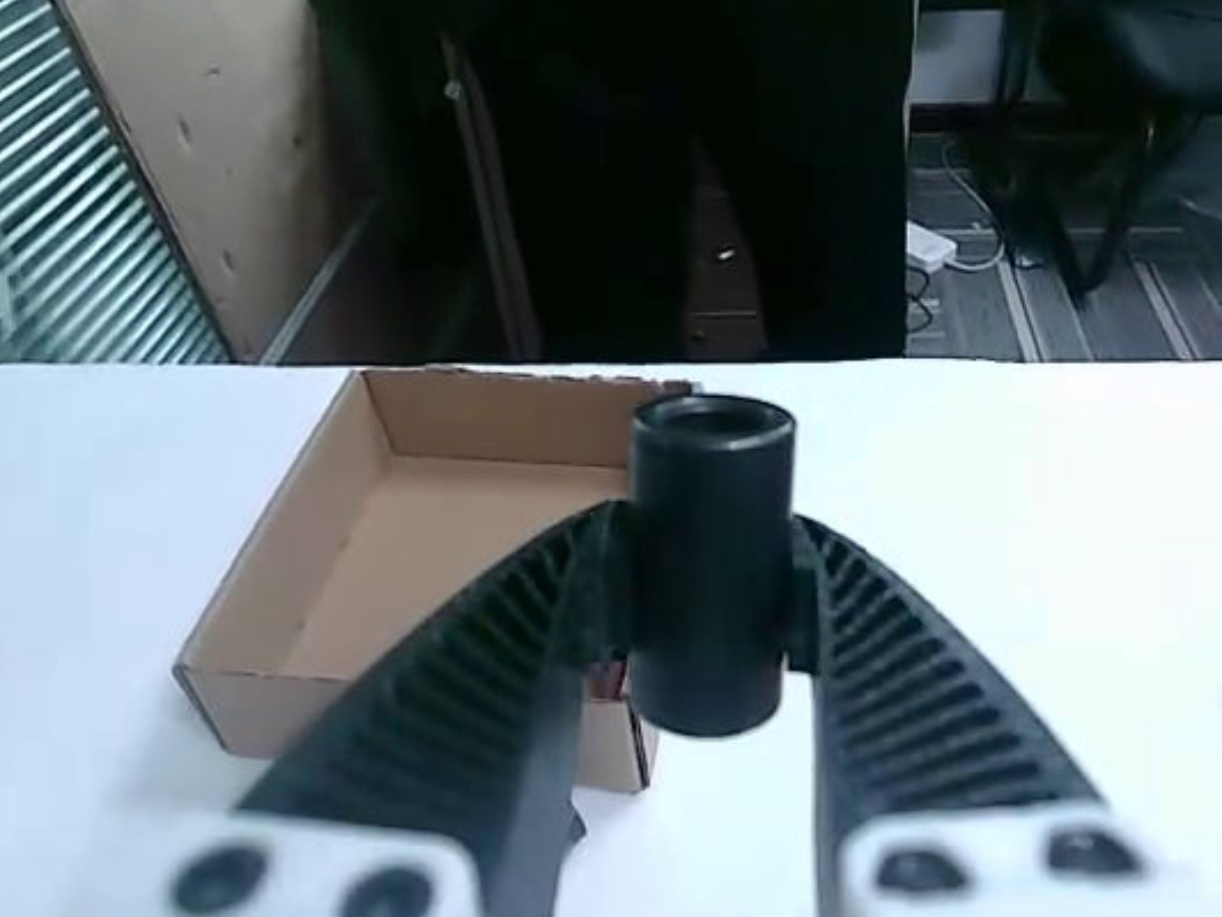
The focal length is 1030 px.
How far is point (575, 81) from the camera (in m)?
0.822
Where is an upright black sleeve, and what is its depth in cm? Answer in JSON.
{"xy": [713, 490], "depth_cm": 11.7}
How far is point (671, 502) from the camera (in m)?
0.119
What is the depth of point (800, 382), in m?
0.491
